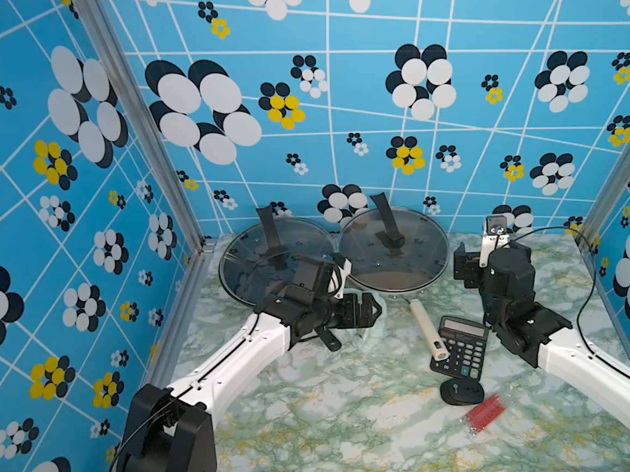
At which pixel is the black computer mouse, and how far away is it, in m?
(453, 392), 0.895 m
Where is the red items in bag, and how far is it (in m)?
(485, 414), 0.884 m
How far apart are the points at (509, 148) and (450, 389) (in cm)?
61.9
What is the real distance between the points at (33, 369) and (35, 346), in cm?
3.8
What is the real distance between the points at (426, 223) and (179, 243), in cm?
72.8
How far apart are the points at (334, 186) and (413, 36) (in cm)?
42.2
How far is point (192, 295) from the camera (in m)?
1.125
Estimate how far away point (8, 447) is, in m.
0.628
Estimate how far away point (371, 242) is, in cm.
121.4
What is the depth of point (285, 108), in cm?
95.5
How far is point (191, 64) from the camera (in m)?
0.868
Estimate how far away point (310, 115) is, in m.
0.973
